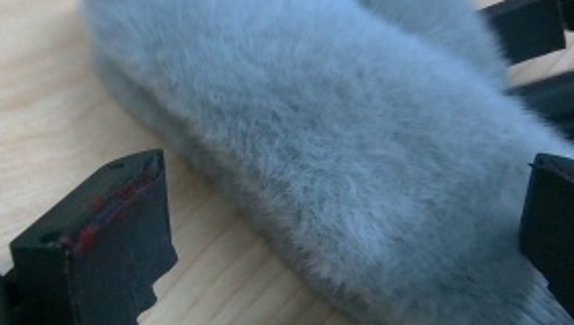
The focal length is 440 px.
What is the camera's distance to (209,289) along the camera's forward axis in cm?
13.4

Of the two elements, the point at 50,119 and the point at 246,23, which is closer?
the point at 246,23

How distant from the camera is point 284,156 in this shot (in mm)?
115

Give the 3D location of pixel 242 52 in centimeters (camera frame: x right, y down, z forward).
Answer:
(-1.2, -3.0, 12.1)

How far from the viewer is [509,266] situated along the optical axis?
3.89 inches

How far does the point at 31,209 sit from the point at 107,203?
0.248 ft

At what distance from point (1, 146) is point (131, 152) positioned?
0.127 ft

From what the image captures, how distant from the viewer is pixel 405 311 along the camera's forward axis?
0.377 ft

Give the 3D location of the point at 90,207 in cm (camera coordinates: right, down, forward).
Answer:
(-3.2, 0.7, 7.3)

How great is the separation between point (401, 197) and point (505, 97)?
35mm

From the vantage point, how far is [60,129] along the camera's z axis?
150mm

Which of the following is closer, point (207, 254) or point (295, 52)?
point (295, 52)

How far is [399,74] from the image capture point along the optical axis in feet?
0.367

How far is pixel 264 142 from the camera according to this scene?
0.381ft

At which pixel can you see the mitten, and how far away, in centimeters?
(331, 121), 11.4 centimeters

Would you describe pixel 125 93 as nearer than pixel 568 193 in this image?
No

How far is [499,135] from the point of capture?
0.105m

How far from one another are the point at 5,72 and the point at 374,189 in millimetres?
134
